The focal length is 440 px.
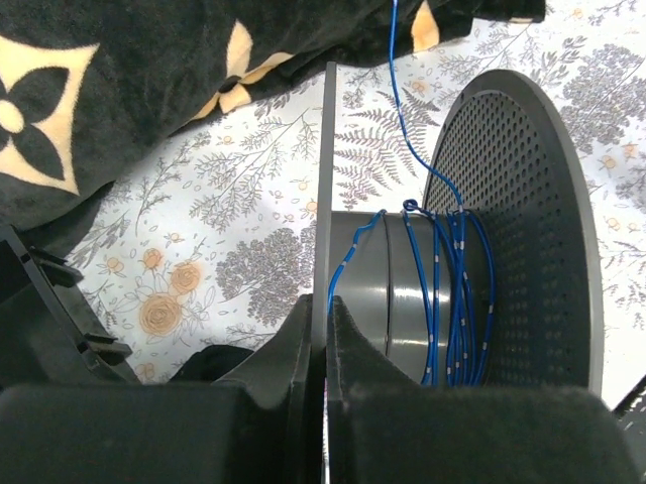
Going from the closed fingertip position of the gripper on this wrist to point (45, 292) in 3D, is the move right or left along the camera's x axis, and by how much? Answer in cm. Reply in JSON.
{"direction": "left", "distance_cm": 21.3}

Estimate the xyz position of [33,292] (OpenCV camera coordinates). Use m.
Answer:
(-0.275, 0.049, 0.412)

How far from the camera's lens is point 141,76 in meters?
0.35

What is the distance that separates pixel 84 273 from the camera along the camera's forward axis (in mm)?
420

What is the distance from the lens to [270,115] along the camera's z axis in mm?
469

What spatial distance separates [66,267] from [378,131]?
12.99 inches

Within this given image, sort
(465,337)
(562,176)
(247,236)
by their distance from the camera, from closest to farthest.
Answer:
(562,176) → (465,337) → (247,236)

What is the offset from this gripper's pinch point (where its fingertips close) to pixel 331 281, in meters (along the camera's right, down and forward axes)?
(0.003, -0.006, 0.005)

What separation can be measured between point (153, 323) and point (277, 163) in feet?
0.65

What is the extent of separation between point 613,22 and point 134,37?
0.52 meters

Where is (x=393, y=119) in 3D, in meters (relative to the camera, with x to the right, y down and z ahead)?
(0.075, -0.132, 0.467)

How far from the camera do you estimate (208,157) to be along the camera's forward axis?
17.91 inches

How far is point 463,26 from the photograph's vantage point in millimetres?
474

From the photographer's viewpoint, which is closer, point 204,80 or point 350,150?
point 204,80

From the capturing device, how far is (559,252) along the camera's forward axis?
11.1 cm

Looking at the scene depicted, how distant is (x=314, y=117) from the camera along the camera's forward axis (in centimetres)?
46.8

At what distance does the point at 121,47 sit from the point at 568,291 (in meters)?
0.35

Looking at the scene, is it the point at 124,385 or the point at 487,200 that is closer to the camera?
the point at 124,385

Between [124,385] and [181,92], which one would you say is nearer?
[124,385]

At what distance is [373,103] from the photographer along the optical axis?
47.2cm

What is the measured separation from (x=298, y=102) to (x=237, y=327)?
24.7 cm

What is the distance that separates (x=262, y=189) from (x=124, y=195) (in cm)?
14.1

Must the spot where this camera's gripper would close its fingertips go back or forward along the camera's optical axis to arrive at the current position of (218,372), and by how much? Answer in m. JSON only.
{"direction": "forward", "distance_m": 0.219}

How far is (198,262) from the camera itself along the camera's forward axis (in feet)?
1.39

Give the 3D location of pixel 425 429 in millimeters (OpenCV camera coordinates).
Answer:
(8, 14, 31)

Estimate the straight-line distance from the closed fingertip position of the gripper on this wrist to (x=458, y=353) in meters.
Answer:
0.05

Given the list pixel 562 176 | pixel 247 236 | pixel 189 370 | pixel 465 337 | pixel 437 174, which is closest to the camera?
pixel 562 176
